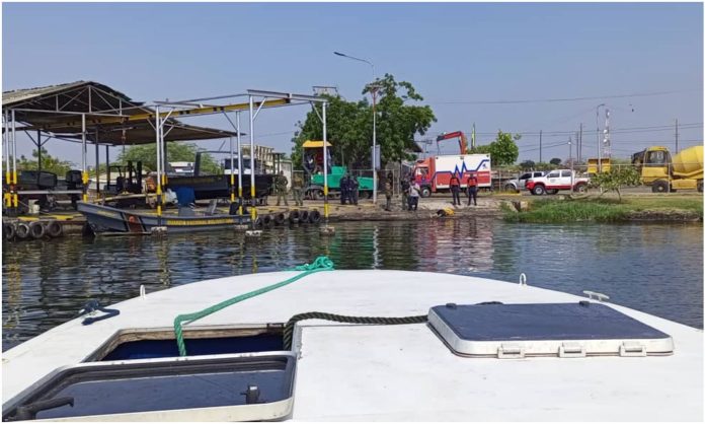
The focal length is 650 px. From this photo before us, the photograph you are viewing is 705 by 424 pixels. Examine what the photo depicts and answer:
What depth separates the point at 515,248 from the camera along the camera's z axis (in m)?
16.5

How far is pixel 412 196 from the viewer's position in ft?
92.5

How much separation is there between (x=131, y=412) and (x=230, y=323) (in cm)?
165

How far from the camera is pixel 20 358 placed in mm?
2959

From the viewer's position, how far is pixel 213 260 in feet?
46.8

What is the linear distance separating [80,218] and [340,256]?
1006cm

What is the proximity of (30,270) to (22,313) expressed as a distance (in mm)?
4605

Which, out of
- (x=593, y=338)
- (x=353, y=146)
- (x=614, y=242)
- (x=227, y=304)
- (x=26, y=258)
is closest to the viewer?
(x=593, y=338)

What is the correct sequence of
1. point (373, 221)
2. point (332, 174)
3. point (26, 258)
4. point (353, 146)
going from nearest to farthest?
point (26, 258) < point (373, 221) < point (332, 174) < point (353, 146)

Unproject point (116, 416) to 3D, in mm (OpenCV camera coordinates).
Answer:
(-687, 595, 1893)

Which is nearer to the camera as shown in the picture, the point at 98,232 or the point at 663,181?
the point at 98,232

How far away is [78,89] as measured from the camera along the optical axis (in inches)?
810

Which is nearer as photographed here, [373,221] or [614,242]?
[614,242]

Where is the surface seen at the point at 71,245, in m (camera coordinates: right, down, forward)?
(-7.52, 0.91, 17.36)

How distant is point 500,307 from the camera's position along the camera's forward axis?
124 inches

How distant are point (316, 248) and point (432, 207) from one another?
44.0ft

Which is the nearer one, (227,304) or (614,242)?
(227,304)

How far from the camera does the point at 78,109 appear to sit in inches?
898

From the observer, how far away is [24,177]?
78.4 ft

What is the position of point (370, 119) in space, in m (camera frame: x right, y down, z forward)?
(1.13, -5.91, 41.41)

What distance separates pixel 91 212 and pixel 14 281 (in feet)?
24.9

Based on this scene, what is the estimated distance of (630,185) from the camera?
34688 millimetres

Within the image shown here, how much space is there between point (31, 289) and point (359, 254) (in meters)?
7.30
